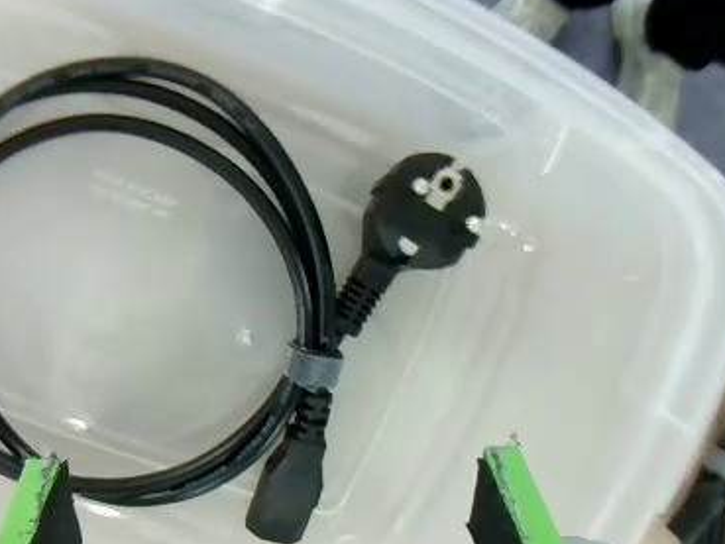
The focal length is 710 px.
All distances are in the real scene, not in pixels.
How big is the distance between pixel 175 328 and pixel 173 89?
8.5cm

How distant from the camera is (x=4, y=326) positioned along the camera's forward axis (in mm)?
236

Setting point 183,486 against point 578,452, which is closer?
point 578,452

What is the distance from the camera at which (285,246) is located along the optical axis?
236 millimetres

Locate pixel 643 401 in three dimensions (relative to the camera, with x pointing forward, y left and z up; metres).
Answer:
(0.189, -0.080, -0.035)

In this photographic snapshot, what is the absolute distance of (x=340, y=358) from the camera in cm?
23.6

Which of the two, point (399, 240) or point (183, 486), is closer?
point (399, 240)

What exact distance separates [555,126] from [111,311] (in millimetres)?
162

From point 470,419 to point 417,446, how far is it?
0.94 inches

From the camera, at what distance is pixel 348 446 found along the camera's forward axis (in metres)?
0.267

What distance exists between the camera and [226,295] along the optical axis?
0.249 meters

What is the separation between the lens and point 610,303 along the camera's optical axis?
21.3cm

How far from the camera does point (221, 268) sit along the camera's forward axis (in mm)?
247

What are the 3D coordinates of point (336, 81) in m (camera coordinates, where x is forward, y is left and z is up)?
(0.233, 0.008, 0.064)

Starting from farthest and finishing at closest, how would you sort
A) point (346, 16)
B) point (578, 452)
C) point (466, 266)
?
1. point (466, 266)
2. point (578, 452)
3. point (346, 16)

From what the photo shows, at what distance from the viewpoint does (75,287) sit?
0.239 metres

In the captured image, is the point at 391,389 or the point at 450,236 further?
the point at 391,389

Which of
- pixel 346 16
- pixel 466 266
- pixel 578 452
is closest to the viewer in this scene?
pixel 346 16

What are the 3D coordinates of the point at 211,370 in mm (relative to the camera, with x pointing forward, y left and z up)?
(252, 55, -35)

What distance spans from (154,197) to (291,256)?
5.3 centimetres

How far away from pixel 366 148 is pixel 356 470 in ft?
0.401

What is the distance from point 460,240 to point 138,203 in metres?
0.110

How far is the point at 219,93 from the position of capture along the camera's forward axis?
0.736 ft
